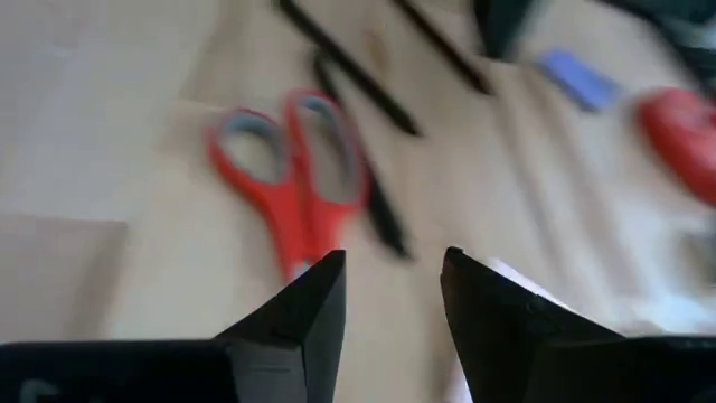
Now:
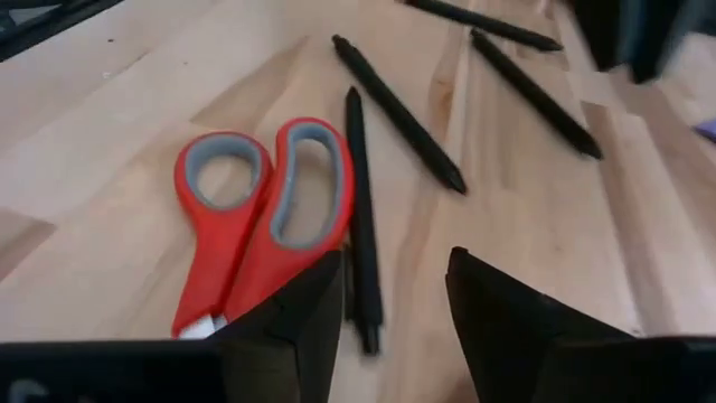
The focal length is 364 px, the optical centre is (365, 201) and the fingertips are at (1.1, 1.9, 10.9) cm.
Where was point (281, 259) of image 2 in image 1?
[334, 212]
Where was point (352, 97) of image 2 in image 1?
[317, 57]
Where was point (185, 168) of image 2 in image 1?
[223, 150]
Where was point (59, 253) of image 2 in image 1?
[150, 246]
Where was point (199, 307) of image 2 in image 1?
[296, 256]
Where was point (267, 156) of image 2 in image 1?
[281, 128]
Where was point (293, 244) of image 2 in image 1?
[335, 200]
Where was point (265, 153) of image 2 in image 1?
[278, 126]
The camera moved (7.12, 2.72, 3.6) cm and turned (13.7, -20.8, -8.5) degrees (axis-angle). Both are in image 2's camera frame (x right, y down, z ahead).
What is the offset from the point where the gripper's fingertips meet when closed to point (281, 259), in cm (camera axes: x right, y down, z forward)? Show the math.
Match in image 1: (334, 212)
Lens distortion: small
With the camera's turn undone = (334, 212) rotated by (-13.7, 20.8, 8.5) degrees = (462, 309)
Parallax in x = 462 − 281 = 181 px
Pixels from centre = 462 − 365 = 97 px
Depth = (focal length × move right − pixels from centre × move ahead) / parallax = (364 × 7.12 − 97 × 3.6) / 181 = (2591.68 − 349.2) / 181 = 2242.48 / 181 = 12.4 cm
Right of the camera = (x − centre x) × depth / focal length = (281 − 365) × 12.4 / 364 = -2.9 cm
Down from the camera = (y − centre y) × depth / focal length = (259 − 201) × 12.4 / 364 = 2.0 cm
From the fingertips = (right, down, depth) − fingertips = (-2.9, 2.0, 12.4) − (1.1, 1.9, 10.9) = (-4.0, 0.1, 1.5) cm
Between the fingers? maybe
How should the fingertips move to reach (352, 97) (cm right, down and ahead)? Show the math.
Match in image 1: (317, 57)
Lens distortion: small
With the camera's turn undone = (317, 57) rotated by (-13.7, 20.8, 8.5) degrees = (465, 153)
Parallax in x = 465 − 352 = 113 px
Pixels from centre = 465 − 365 = 100 px
Depth = (focal length × move right − pixels from centre × move ahead) / parallax = (364 × 7.12 − 100 × 3.6) / 113 = (2591.68 − 360) / 113 = 2231.68 / 113 = 19.7 cm
Right of the camera = (x − centre x) × depth / focal length = (352 − 365) × 19.7 / 364 = -0.7 cm
Down from the camera = (y − centre y) × depth / focal length = (97 − 201) × 19.7 / 364 = -5.6 cm
From the fingertips = (right, down, depth) − fingertips = (-0.7, -5.6, 19.7) − (1.1, 1.9, 10.9) = (-1.8, -7.5, 8.8) cm
Between the fingers? no
